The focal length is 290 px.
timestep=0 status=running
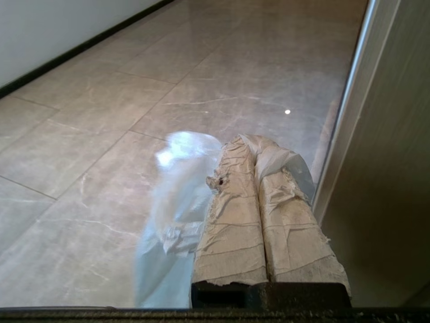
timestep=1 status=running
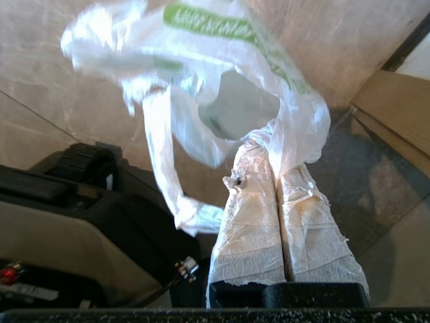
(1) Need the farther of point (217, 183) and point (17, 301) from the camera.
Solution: Point (217, 183).
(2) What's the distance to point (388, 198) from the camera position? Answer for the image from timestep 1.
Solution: 59.2 cm.
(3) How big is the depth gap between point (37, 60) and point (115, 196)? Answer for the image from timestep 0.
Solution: 64.8 cm.
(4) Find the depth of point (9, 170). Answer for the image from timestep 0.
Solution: 114.3 cm.
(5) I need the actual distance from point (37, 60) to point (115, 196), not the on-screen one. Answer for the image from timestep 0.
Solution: 116.5 cm.
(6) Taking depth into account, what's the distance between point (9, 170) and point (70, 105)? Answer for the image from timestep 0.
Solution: 45.0 cm.
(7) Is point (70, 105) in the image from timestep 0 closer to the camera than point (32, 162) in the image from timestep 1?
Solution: No.
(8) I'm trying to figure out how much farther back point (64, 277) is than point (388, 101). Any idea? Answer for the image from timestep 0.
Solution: 54.1 cm.
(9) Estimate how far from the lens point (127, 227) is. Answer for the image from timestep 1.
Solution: 41.8 cm.
